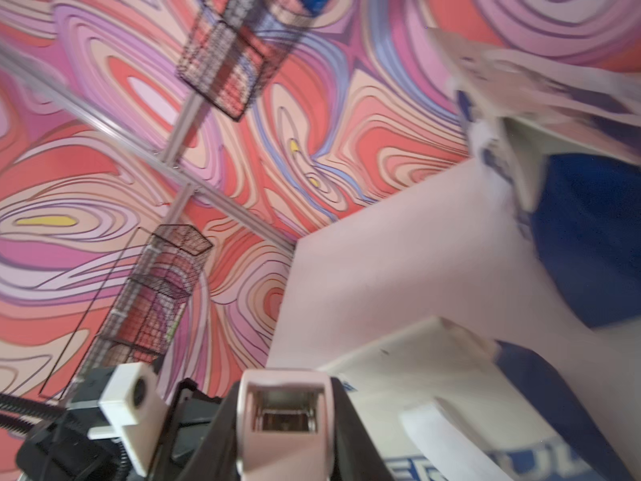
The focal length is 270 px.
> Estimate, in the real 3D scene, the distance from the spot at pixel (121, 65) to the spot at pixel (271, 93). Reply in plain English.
Around 13.1 inches.
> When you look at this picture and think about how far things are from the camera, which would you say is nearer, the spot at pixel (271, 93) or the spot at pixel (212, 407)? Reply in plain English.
Should be the spot at pixel (212, 407).
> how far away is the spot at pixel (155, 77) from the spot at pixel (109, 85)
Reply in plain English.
About 5.4 inches, straight-line.
